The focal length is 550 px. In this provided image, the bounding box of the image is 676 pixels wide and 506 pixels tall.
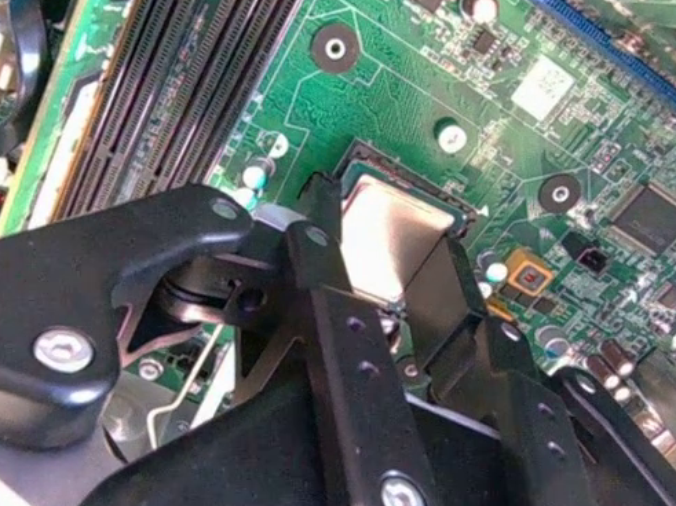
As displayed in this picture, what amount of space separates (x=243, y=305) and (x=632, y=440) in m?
0.079

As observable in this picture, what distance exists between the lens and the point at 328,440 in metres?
0.070

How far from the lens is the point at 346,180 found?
0.146 metres

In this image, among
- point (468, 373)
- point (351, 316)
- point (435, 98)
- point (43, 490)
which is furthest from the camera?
point (435, 98)

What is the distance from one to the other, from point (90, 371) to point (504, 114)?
120 mm

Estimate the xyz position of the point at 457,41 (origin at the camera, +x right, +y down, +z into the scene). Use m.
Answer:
(0.030, -0.052, 0.135)

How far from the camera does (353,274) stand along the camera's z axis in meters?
0.158

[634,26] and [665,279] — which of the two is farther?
[665,279]

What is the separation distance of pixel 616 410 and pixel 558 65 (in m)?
0.085

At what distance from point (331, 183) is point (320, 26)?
38 mm

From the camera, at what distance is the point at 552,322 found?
0.175 m

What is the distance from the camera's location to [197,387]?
174mm

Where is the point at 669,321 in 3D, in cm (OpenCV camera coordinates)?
(10.9, 2.2, 17.5)

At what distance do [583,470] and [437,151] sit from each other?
0.297 feet

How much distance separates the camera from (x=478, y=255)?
0.164 meters

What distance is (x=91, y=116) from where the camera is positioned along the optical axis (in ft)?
0.447

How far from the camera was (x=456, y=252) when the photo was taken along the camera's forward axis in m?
0.144

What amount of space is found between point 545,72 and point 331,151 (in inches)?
2.31

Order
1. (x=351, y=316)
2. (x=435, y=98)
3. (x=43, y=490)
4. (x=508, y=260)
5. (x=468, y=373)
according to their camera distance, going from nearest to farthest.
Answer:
(x=43, y=490), (x=351, y=316), (x=468, y=373), (x=435, y=98), (x=508, y=260)

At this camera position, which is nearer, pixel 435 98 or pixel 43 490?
pixel 43 490

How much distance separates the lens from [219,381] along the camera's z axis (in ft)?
0.528

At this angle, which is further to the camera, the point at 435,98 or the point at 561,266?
the point at 561,266

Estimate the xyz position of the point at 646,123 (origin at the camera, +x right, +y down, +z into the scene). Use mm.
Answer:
(83, -35, 145)
